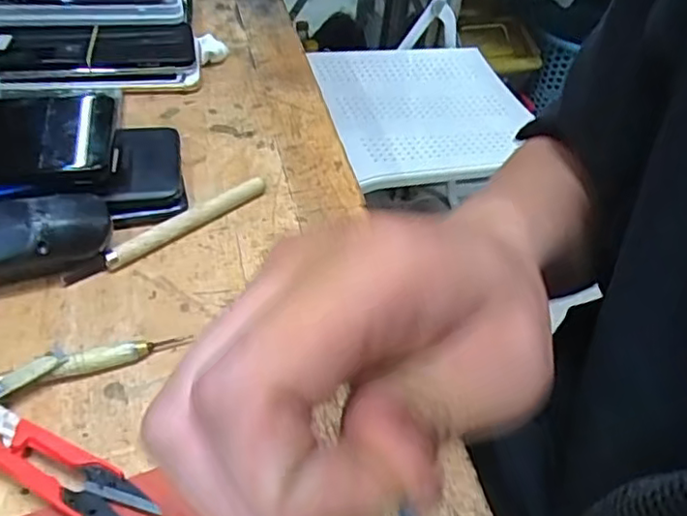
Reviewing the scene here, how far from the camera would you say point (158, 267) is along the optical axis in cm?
34.9

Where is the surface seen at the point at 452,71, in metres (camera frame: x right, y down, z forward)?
(0.211, -0.363, 1.241)

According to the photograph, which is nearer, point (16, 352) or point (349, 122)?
point (16, 352)

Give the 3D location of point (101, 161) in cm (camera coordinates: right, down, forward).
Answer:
(-13.0, -5.2, 34.3)

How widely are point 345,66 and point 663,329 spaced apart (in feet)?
3.208

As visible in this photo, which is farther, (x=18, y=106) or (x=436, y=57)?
(x=436, y=57)

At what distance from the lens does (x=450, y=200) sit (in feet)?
5.299

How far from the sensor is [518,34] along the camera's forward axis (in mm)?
1476

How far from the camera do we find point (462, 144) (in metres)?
1.026

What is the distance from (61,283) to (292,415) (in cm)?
25.3

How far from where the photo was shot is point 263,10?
1.955ft

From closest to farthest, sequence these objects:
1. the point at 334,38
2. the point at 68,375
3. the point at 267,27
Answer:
1. the point at 68,375
2. the point at 267,27
3. the point at 334,38

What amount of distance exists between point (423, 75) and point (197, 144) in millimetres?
844

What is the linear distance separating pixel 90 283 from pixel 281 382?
0.803 feet

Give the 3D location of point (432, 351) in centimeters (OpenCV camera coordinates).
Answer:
(2.0, 2.2, 15.0)

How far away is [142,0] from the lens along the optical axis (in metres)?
0.510

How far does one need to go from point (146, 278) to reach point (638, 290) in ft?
0.785

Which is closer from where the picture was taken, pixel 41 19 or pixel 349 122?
pixel 41 19

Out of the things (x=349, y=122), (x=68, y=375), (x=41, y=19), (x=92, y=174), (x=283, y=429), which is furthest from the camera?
(x=349, y=122)

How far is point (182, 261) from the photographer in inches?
13.91

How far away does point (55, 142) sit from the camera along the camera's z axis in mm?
349

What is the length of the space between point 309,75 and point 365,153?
0.452m

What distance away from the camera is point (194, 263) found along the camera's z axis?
35.3 centimetres
